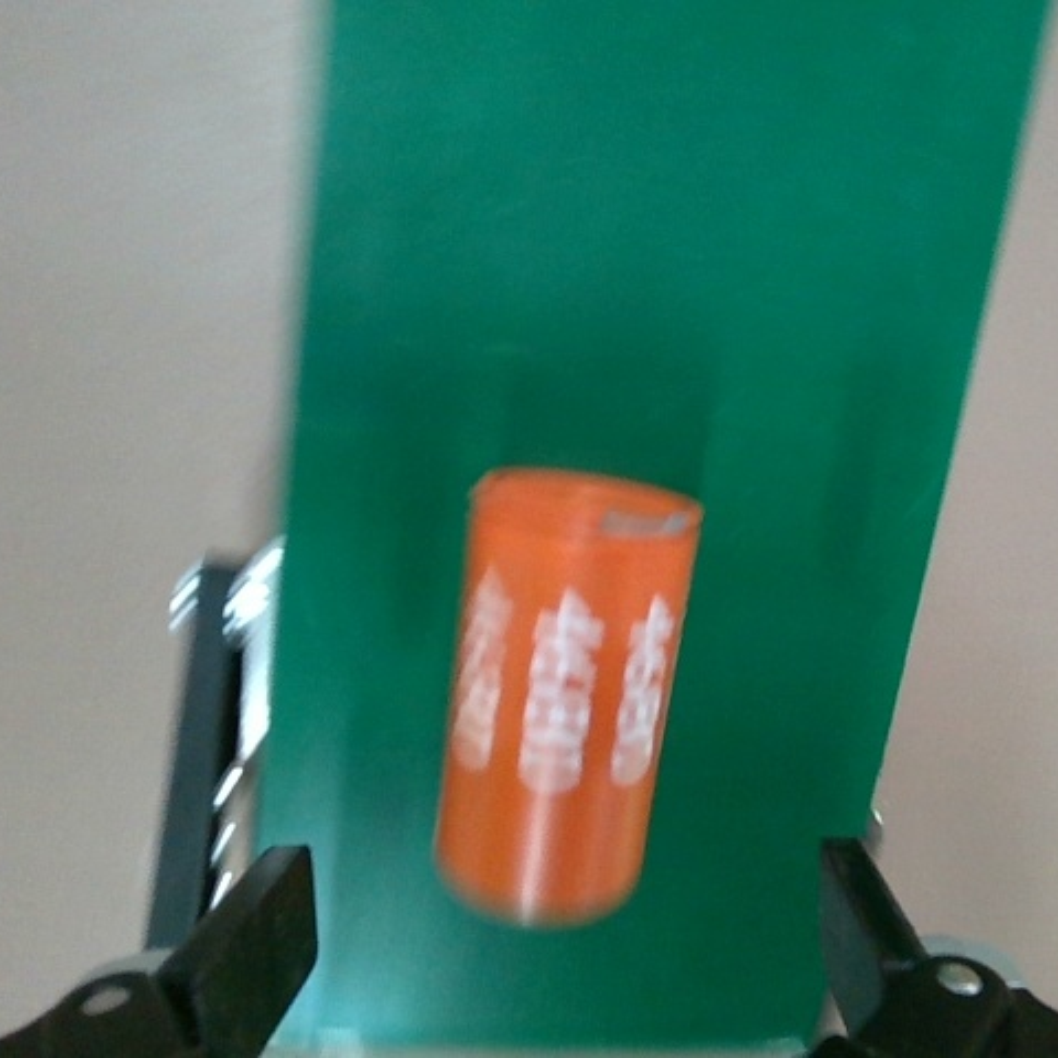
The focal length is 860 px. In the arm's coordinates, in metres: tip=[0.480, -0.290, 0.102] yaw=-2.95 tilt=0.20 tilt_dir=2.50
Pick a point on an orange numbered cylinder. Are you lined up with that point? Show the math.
Orange numbered cylinder: at (565, 706)
Where the gripper would land: (570, 848)
Offset right in the picture ≈ 0.001 m
Offset up in the picture ≈ 0.030 m
Picture right, in the arm's axes = (cos(yaw), sin(yaw)) = (cos(-2.95), sin(-2.95)) = (-0.982, -0.190)
Picture up, in the arm's axes = (-sin(yaw), cos(yaw)) = (0.190, -0.982)
Move = offset right · picture right + offset up · picture up = 0.001 · (-0.982, -0.190) + 0.030 · (0.190, -0.982) = (0.005, -0.030) m
Goal = tip + move = (0.480, -0.290) + (0.005, -0.030) = (0.485, -0.320) m
Length of the move = √(0.005² + (-0.030)²) = 0.030 m
Lined up (within 0.02 m)? 0.030 ≥ 0.02, so no
